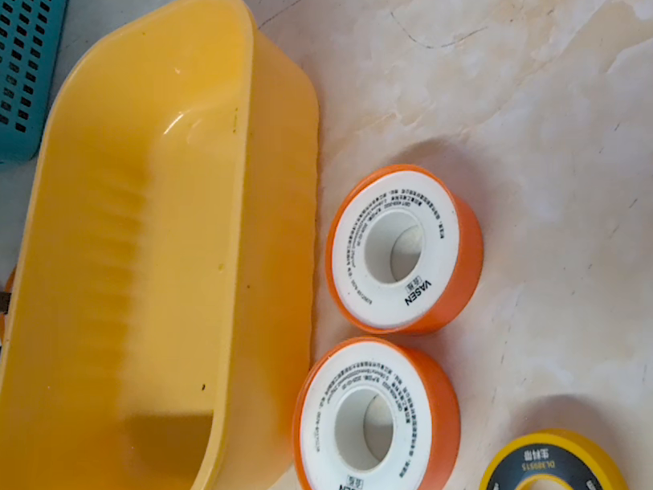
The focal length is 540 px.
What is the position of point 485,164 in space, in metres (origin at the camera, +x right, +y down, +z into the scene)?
(0.077, -0.037, 0.251)

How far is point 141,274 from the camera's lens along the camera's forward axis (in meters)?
0.390

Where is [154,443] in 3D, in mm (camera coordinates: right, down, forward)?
(-91, 105, 350)

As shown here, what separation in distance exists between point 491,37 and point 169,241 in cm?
24.1

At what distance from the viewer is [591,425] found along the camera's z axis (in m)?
0.194

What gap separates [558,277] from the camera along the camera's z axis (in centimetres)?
21.5

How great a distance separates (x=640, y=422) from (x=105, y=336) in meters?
0.306

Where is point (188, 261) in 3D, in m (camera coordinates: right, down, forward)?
(-0.079, 0.009, 0.373)

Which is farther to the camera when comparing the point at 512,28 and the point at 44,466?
the point at 44,466

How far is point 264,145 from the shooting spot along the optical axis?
0.276 meters

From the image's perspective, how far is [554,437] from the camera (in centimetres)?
18.7

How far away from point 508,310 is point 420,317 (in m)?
0.039

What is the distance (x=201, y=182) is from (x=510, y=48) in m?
0.218

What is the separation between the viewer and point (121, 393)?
36.8cm

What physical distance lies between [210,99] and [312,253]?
143 millimetres

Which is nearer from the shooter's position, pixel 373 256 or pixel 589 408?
pixel 589 408

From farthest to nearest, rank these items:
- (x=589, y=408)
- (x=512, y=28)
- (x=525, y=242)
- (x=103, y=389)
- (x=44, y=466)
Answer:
1. (x=103, y=389)
2. (x=44, y=466)
3. (x=512, y=28)
4. (x=525, y=242)
5. (x=589, y=408)

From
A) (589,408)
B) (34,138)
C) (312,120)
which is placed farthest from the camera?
(34,138)

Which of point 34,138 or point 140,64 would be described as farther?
point 34,138

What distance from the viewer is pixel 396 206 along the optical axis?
9.86 inches

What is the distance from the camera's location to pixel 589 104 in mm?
223

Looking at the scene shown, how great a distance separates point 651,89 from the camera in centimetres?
20.5

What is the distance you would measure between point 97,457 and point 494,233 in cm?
25.8
